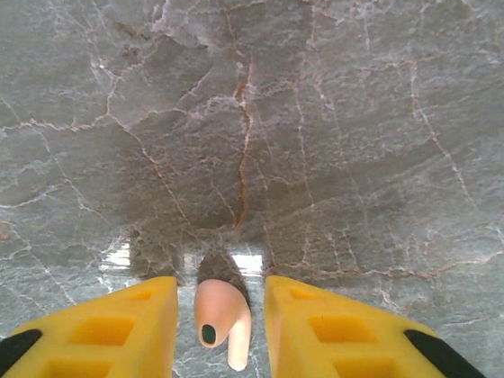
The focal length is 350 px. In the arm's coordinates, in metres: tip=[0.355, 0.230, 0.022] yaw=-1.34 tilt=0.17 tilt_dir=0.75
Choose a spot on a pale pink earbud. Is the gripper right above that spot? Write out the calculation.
Pale pink earbud: pixel (222, 315)
Where the gripper would land: (221, 291)
Error right in the image ~ 0.001 m
Error up in the image ~ -0.002 m
Image right, in the arm's axes = (cos(yaw), sin(yaw)) = (cos(-1.34), sin(-1.34)) = (0.229, -0.973)
Image up, in the arm's axes = (-sin(yaw), cos(yaw)) = (0.973, 0.229)
Move = error right * image right + error up * image up = 0.001 * (0.229, -0.973) + (-0.002) * (0.973, 0.229) = (-0.002, -0.001) m
New position = tip + move = (0.355, 0.230) + (-0.002, -0.001) = (0.353, 0.229) m
Distance to move = sqrt((-0.002)**2 + (-0.001)**2) = 0.002 m
Lined up (within 0.02 m)? 0.002 < 0.02, so yes
